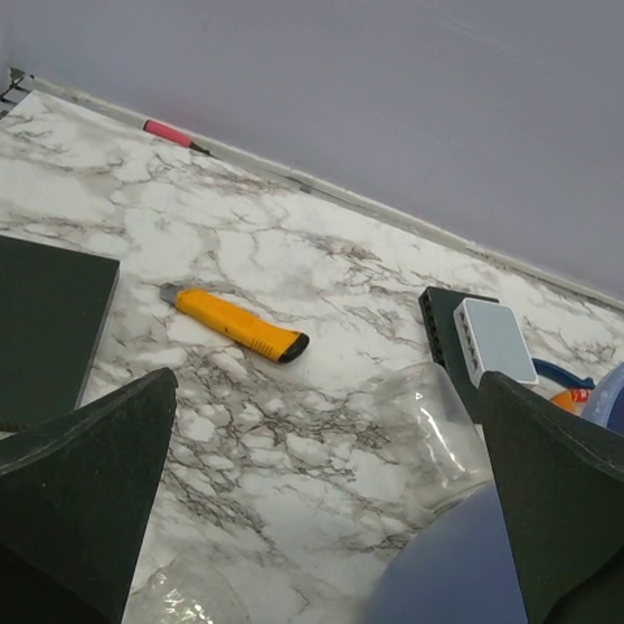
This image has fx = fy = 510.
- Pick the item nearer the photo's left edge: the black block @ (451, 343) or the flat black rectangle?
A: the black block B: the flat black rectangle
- B
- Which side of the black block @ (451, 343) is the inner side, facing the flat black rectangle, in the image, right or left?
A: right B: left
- B
